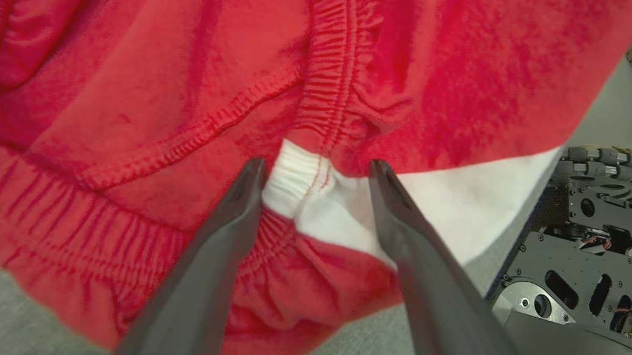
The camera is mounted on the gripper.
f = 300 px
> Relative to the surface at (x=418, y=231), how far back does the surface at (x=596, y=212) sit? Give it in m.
0.352 m
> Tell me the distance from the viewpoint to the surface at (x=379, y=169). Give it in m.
0.098 m
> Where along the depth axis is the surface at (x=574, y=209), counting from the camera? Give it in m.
0.417 m
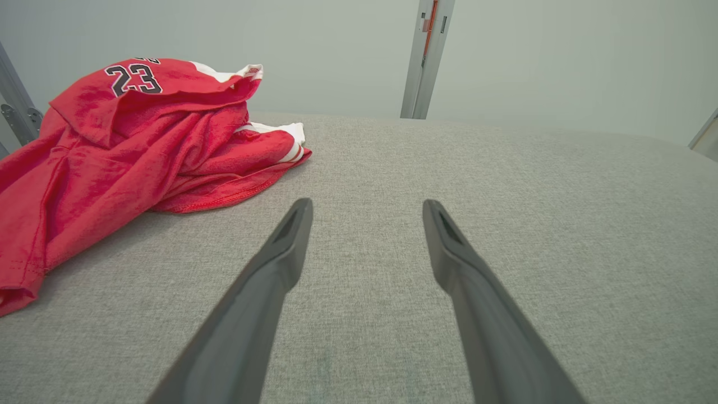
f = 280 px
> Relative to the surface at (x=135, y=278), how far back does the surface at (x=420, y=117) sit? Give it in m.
0.588 m
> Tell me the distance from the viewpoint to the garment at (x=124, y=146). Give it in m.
0.196 m
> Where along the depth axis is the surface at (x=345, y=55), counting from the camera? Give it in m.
0.663 m
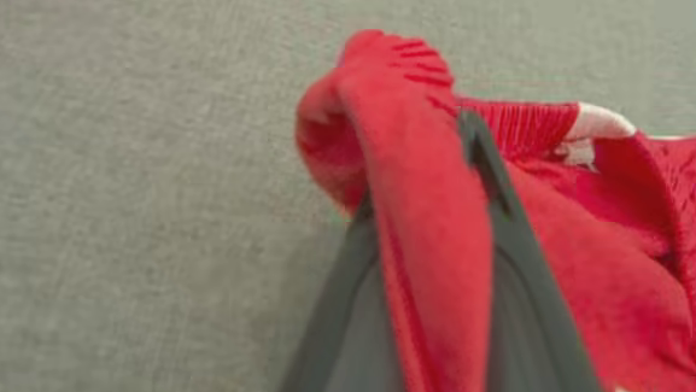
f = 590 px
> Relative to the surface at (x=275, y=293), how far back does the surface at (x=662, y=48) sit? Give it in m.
0.132 m
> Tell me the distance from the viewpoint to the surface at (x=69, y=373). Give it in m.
0.137 m
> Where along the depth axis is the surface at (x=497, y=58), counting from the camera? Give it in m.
0.234 m
